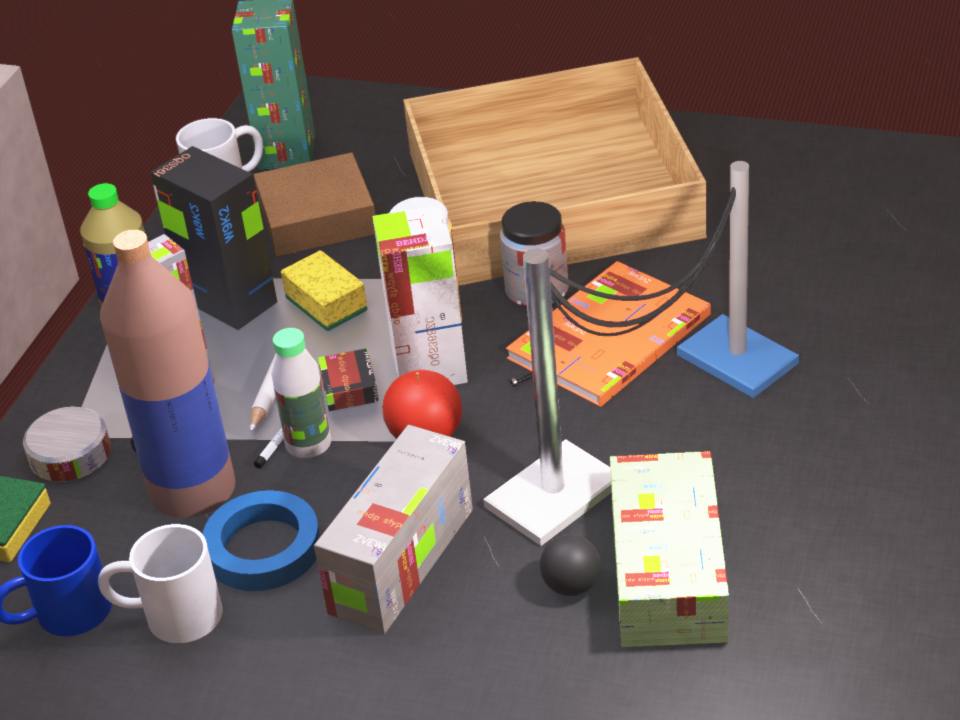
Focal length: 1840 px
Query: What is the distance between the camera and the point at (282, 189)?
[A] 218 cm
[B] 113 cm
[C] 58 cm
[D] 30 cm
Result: [A] 218 cm
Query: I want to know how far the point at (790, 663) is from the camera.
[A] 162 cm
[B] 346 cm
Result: [A] 162 cm
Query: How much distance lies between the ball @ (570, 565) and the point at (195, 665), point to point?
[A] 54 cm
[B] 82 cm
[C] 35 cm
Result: [C] 35 cm
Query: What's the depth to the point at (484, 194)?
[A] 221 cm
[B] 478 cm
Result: [A] 221 cm
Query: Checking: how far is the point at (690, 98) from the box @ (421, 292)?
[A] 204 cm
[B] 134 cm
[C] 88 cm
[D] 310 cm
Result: [A] 204 cm
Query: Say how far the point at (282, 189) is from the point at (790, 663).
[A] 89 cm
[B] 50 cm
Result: [A] 89 cm
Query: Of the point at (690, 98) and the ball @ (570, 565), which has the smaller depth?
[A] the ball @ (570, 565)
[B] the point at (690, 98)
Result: [A] the ball @ (570, 565)
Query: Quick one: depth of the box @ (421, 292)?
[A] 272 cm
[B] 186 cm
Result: [B] 186 cm
